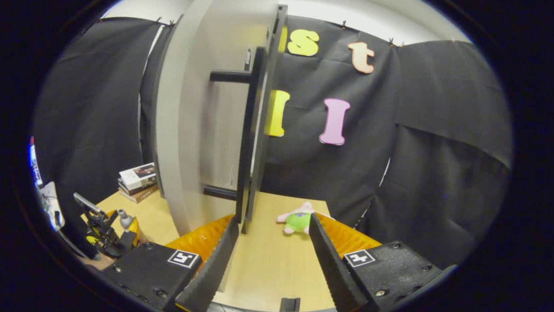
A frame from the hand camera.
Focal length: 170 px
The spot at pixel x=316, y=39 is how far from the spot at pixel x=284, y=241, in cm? 116.1
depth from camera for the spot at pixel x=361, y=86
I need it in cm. 73.8
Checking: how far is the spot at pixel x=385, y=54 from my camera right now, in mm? 632
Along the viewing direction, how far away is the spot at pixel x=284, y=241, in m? 0.537
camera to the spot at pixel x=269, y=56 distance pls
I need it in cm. 31.9
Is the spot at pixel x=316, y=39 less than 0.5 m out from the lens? No
